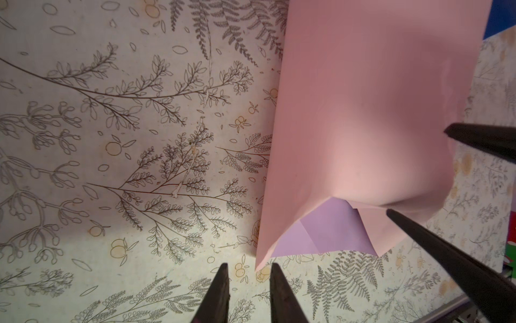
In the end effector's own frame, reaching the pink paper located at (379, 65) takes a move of 0.079 m right, 0.091 m up and 0.061 m forward.
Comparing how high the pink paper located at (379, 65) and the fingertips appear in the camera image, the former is higher.
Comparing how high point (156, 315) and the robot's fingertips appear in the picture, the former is lower.
